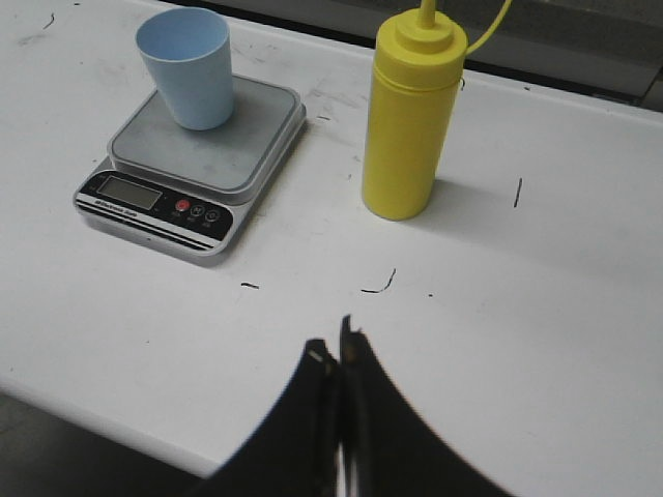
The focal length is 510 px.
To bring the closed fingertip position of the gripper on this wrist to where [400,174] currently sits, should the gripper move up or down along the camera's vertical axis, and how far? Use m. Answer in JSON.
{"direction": "up", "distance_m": 0.082}

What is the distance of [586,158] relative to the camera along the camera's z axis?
1.664ft

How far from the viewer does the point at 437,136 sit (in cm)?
38.4

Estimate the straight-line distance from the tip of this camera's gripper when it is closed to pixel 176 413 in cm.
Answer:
28.1

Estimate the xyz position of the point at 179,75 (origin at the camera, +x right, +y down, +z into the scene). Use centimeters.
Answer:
(-11.7, -12.8, 40.5)

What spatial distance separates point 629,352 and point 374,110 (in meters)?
0.264

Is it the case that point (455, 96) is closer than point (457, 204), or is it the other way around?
point (455, 96)

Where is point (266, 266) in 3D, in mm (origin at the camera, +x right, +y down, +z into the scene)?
(-52, 25, 429)

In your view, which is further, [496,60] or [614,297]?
[496,60]

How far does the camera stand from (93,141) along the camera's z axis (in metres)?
0.515

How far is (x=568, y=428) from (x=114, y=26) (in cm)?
64.2

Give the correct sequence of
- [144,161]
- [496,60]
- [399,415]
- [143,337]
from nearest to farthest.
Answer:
[399,415]
[143,337]
[144,161]
[496,60]

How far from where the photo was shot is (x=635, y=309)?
1.344ft

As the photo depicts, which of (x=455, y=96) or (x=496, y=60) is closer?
(x=455, y=96)

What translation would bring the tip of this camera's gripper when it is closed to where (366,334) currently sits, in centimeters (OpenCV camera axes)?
(2.6, 4.4, 27.8)

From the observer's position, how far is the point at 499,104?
1.818ft

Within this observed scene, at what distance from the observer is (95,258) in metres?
0.433

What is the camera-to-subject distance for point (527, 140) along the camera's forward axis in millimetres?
522

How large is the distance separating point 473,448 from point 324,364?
0.962 feet

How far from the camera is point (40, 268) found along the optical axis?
0.427 m

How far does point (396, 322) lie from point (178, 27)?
30.9 cm

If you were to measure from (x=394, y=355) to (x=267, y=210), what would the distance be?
0.173 metres

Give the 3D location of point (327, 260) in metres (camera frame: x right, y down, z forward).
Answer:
(0.000, 0.020, 0.434)

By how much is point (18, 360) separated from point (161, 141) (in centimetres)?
21.1

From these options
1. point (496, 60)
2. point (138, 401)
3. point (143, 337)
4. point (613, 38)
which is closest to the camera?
point (138, 401)

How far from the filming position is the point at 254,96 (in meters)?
0.497

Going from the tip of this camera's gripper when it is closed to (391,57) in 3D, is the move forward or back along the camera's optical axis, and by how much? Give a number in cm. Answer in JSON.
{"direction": "forward", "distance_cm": 21.7}
